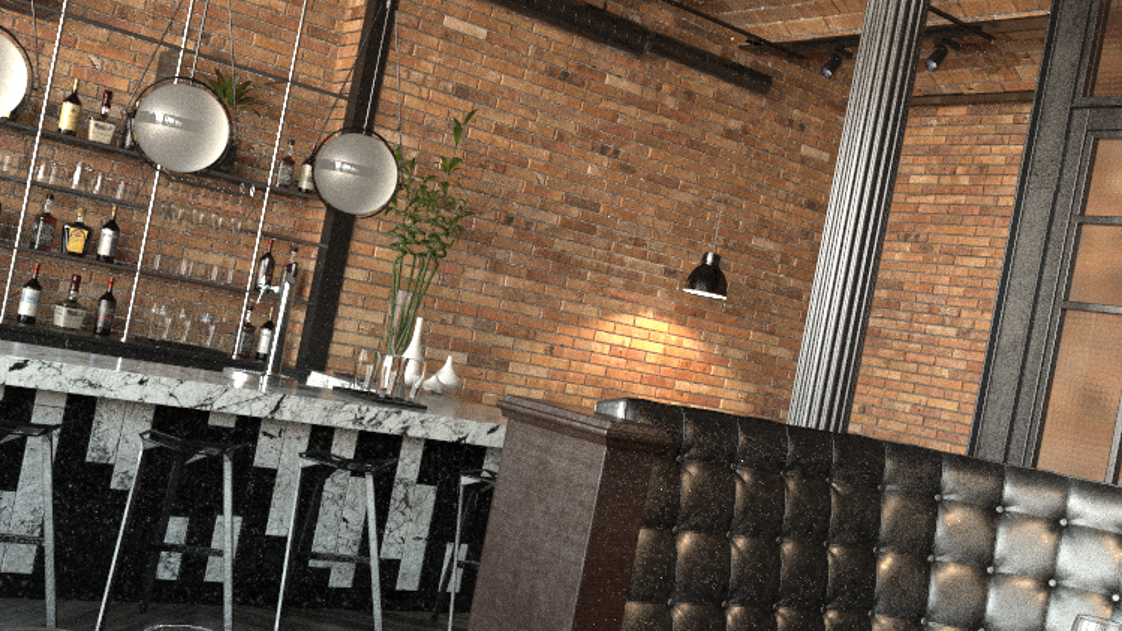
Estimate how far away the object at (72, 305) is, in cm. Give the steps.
Edge pixels: (78, 273), (64, 330)
True size ≈ 29.0 cm
Size in pixels = sqrt((78 - 64)^2 + (330 - 273)^2) = 59 px
Focal length ≈ 1330 px
Depth = focal length * true size / size in pixels = 1330 * 29.0 / 59 = 653.7 cm
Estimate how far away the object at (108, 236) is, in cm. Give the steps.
Edge pixels: (112, 209), (103, 261)
True size ≈ 26.9 cm
Size in pixels = sqrt((112 - 103)^2 + (261 - 209)^2) = 53 px
Depth = focal length * true size / size in pixels = 1330 * 26.9 / 53 = 675.0 cm
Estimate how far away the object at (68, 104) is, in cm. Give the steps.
Edge pixels: (76, 78), (69, 135)
True size ≈ 28.3 cm
Size in pixels = sqrt((76 - 69)^2 + (135 - 78)^2) = 57 px
Depth = focal length * true size / size in pixels = 1330 * 28.3 / 57 = 660.3 cm
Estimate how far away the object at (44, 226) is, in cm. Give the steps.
Edge pixels: (50, 194), (41, 250)
True size ≈ 27.8 cm
Size in pixels = sqrt((50 - 41)^2 + (250 - 194)^2) = 57 px
Depth = focal length * true size / size in pixels = 1330 * 27.8 / 57 = 648.7 cm
